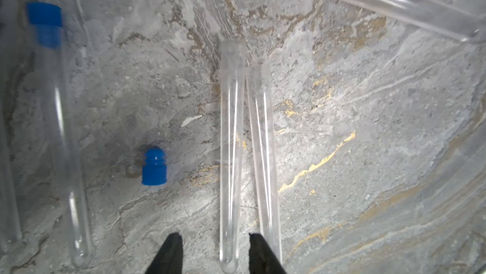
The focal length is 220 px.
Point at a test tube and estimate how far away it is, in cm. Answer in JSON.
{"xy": [44, 16], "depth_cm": 12.5}
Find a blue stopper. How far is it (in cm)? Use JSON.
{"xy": [154, 171], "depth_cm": 13.8}
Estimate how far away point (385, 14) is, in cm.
13.8
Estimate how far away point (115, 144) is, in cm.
14.8
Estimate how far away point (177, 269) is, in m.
0.097
